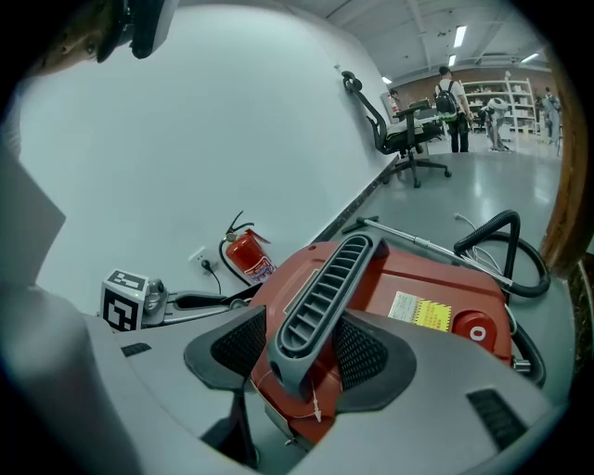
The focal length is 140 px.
What's the camera's distance to the grey ribbed carry handle near (325, 288)?
=> 8.9 cm
Which one is farther, camera-wise: the surface at (215, 224) or the surface at (222, 316)?
=> the surface at (215, 224)
What's the camera's distance to the surface at (369, 141)?
=> 116.0 cm
What distance is there between the surface at (369, 141) and the grey ribbed carry handle near (325, 288)?
=> 162.2 cm
Report the depth value at the surface at (330, 193).
=> 90.8 cm
Depth to the surface at (330, 157), please.
=> 87.3 cm
